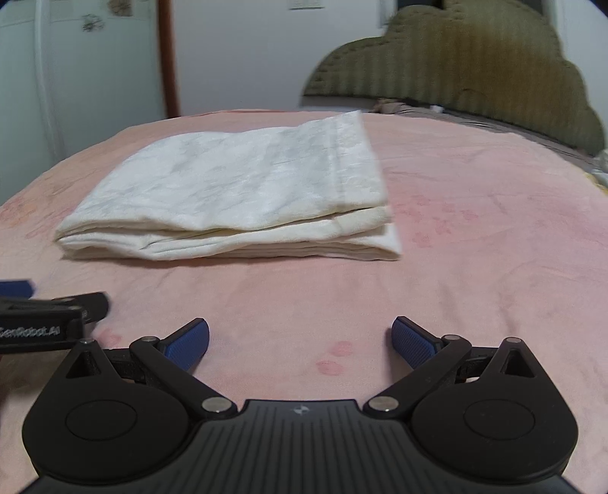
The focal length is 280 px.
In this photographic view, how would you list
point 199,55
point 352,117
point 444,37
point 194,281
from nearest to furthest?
point 194,281 → point 352,117 → point 444,37 → point 199,55

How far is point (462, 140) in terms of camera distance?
462mm

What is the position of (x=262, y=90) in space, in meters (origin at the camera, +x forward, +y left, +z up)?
(1.260, 0.212, 0.855)

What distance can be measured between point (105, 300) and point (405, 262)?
0.21 meters

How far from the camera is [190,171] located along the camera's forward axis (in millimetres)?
282

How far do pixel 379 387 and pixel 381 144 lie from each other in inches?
14.99

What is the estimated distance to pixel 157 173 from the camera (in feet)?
0.91

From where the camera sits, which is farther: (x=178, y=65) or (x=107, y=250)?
(x=178, y=65)

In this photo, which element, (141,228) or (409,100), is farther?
(409,100)

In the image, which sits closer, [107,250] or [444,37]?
[107,250]

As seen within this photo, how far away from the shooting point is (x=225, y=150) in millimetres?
304

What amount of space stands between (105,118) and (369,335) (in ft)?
4.24

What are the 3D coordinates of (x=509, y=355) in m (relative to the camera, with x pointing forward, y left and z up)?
(0.074, -0.069, -0.033)

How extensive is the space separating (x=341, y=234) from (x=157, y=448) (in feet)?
0.54

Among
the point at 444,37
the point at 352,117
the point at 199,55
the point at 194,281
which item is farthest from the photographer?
the point at 199,55

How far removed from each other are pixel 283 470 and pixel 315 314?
0.12m

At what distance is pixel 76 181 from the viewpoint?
353mm

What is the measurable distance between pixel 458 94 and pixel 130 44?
1.59 metres

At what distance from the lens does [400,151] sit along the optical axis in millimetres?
381

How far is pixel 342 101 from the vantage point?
4.068ft

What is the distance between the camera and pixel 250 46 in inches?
43.92

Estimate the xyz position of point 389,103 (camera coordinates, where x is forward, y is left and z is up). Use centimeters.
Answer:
(109.8, -38.1, 68.9)

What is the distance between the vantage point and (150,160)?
0.956 ft
